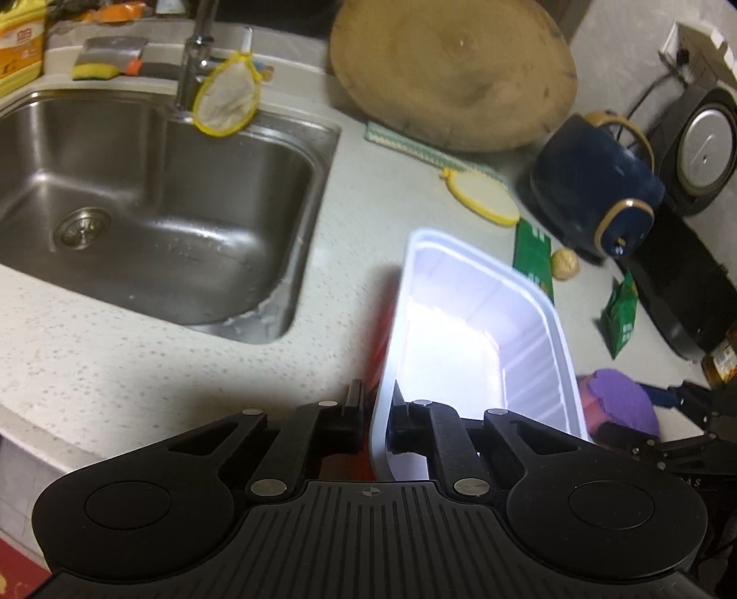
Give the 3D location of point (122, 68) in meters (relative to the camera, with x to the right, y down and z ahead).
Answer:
(-0.432, -0.412, 0.375)

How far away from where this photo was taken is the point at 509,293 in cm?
21.3

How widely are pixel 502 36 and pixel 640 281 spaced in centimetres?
47.2

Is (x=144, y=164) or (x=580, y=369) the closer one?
(x=580, y=369)

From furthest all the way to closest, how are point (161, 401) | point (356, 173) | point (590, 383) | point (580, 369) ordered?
point (356, 173) > point (580, 369) > point (590, 383) > point (161, 401)

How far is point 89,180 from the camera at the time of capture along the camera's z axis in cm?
44.5

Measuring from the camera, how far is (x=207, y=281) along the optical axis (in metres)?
0.450

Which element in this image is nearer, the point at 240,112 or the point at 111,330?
the point at 111,330

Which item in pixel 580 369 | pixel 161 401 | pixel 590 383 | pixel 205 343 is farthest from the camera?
pixel 580 369

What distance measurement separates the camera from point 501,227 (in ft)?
1.326

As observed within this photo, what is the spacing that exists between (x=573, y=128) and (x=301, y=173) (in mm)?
392

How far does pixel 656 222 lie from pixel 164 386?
721 mm

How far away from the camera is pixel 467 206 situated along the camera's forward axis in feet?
1.319

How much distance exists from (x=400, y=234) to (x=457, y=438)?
0.800ft

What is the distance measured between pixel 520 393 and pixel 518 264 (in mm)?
175

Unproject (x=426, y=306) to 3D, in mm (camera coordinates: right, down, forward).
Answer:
(38, 2, 230)

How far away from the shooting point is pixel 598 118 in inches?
13.98

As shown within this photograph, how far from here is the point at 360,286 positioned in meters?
0.241

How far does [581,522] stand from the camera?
44mm

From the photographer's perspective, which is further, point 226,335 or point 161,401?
point 226,335

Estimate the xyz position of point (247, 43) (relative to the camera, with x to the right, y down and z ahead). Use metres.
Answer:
(-0.156, -0.332, 0.327)

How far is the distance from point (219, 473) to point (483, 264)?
0.190 meters

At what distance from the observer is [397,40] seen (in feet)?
1.301
